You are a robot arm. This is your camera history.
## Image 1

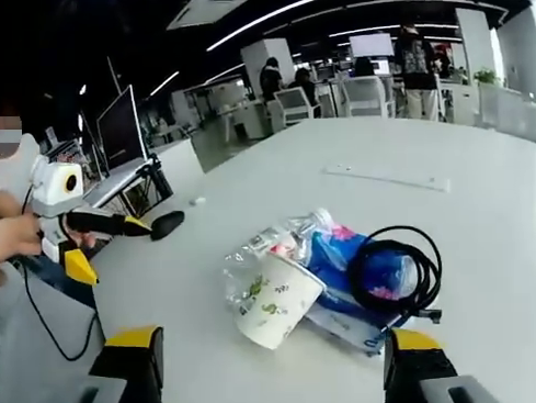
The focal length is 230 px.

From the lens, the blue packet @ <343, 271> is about 0.8 feet away.
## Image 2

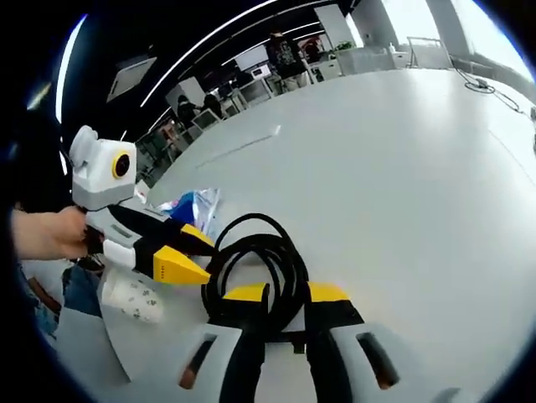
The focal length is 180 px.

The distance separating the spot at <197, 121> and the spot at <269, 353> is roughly 11.0 feet.
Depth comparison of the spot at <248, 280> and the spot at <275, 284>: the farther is the spot at <248, 280>.
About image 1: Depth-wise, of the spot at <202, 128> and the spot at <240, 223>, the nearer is the spot at <240, 223>.
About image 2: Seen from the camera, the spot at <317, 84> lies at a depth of 2.3 feet.
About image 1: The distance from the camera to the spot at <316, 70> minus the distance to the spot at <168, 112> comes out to -4.7 feet.
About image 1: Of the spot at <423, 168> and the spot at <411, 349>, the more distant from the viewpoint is the spot at <423, 168>.
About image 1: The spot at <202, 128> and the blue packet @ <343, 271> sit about 17.3 feet from each other.
